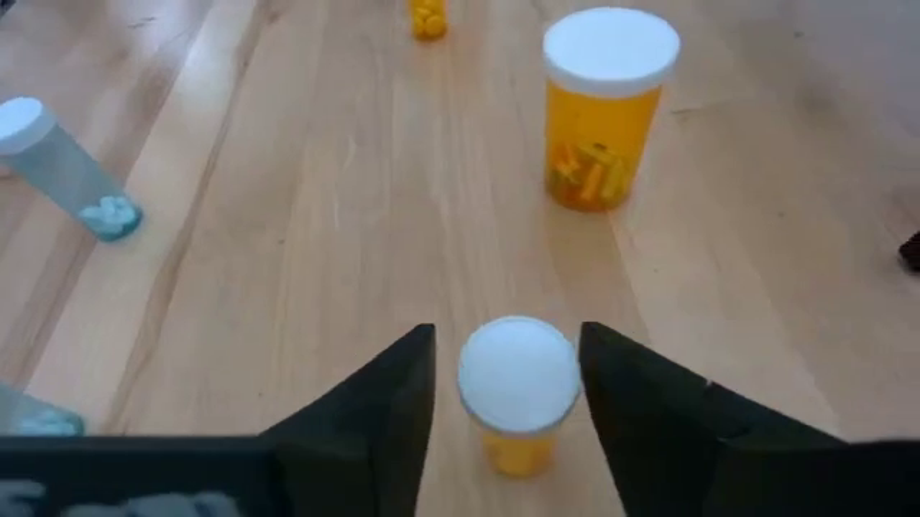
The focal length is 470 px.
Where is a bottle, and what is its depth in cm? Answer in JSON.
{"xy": [43, 152], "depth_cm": 17.8}
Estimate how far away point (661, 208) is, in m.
0.194
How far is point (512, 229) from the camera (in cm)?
19.6
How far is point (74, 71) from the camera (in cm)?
31.3
